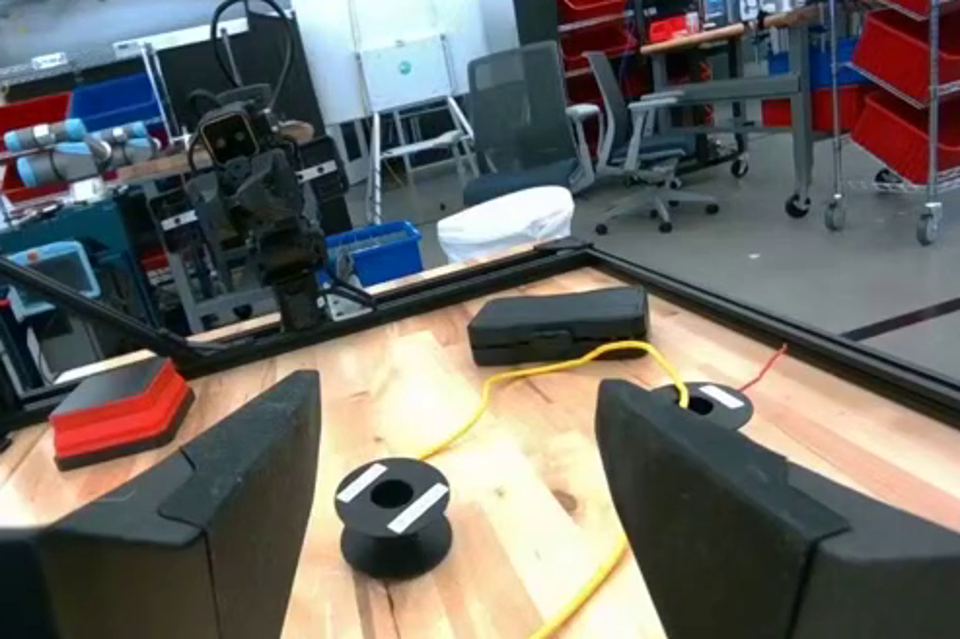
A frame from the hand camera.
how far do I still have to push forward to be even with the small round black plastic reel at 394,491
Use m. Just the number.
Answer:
0.217
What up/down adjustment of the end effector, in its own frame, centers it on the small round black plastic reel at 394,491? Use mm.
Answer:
down 189
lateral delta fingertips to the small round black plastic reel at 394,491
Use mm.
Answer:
left 18
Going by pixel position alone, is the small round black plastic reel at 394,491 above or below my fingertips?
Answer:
below
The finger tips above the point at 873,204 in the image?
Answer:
no
